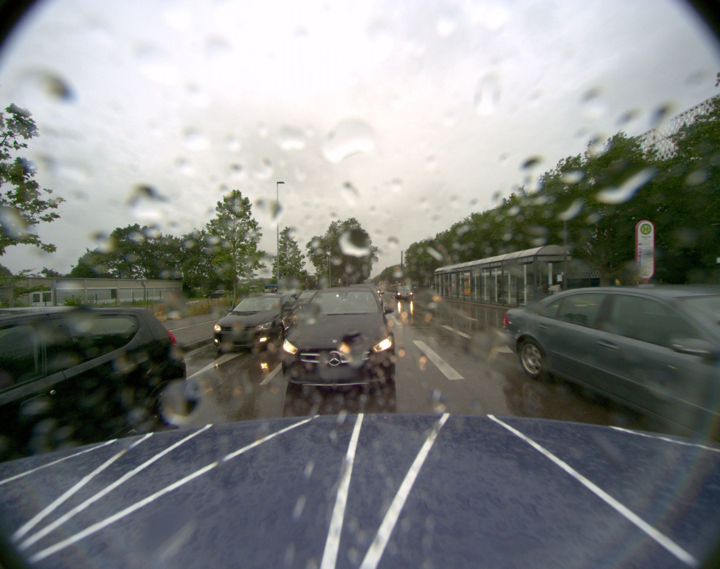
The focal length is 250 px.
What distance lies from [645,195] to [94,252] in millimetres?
93556

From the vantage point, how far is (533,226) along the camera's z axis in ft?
128

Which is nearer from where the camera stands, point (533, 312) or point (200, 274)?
point (533, 312)

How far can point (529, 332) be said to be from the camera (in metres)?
3.87

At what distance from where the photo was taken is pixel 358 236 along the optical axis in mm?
66229

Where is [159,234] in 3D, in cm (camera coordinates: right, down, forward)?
(-4831, -1272, 6063)

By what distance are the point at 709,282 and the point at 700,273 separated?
181cm

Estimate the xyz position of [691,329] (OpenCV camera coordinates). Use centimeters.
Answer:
(412, 52, 316)

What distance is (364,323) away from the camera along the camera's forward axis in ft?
14.3

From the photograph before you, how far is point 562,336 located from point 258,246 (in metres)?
20.2

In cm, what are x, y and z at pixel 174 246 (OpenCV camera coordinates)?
(-4197, -907, 5682)

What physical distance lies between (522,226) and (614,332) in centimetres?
3697

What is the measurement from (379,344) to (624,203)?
1579 inches

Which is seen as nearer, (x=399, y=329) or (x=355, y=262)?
(x=399, y=329)

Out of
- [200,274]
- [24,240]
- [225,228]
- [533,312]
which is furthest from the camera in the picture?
[200,274]

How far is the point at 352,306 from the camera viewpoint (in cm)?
557

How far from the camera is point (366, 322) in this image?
174 inches

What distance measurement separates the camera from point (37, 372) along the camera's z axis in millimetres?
1881

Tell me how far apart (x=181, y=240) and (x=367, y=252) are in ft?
139

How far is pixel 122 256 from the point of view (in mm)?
57197

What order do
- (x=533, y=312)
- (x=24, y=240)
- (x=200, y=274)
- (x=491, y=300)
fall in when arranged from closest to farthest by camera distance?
1. (x=533, y=312)
2. (x=24, y=240)
3. (x=491, y=300)
4. (x=200, y=274)

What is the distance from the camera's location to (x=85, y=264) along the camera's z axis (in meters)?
58.8

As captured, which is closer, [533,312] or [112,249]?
[533,312]
